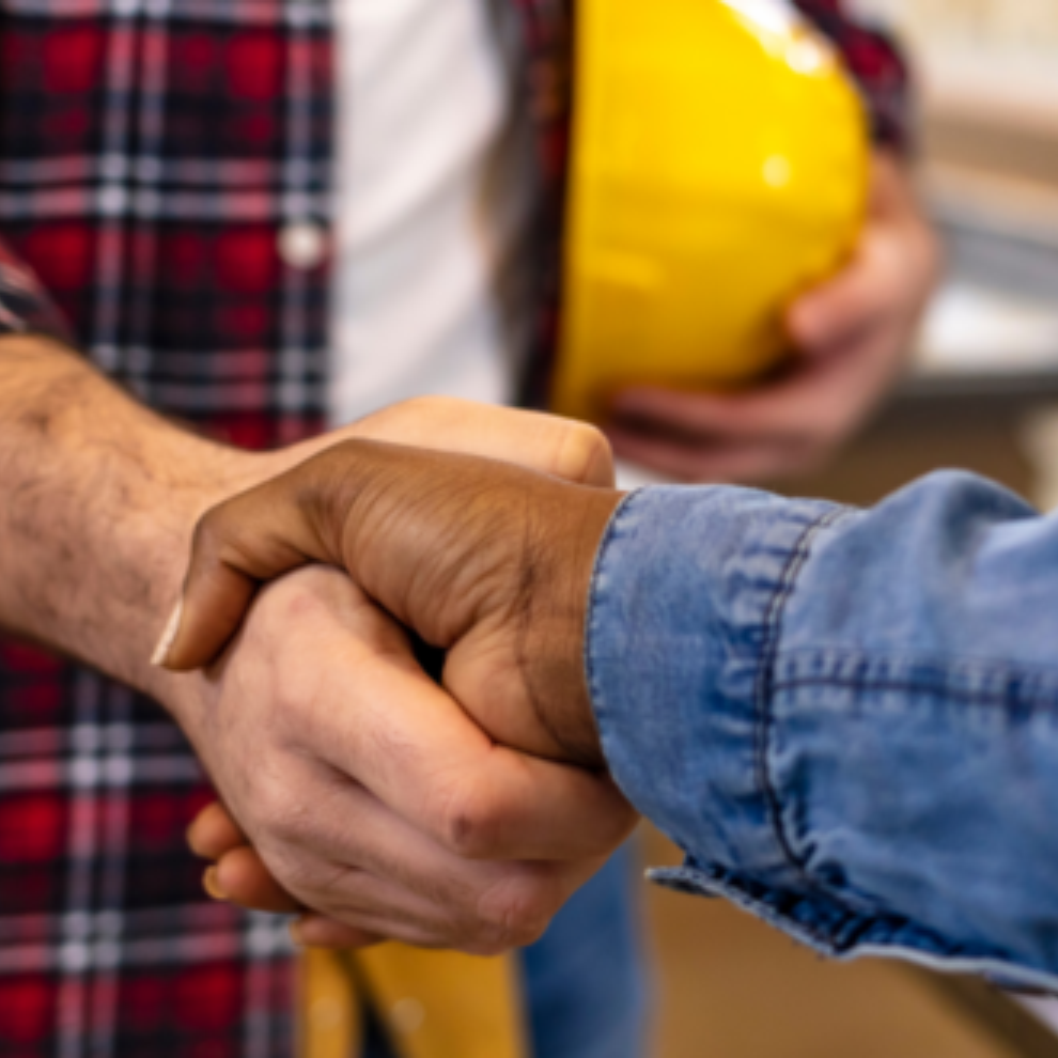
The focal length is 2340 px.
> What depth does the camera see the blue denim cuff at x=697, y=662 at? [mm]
Approximately 564 millimeters
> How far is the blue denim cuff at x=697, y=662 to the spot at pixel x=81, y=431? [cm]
Approximately 22.9 centimeters
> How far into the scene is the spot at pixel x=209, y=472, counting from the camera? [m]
Approximately 0.681 meters
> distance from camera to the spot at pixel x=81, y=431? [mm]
Approximately 689 millimeters
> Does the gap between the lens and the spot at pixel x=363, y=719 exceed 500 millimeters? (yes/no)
Yes
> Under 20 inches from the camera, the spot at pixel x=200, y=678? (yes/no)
No
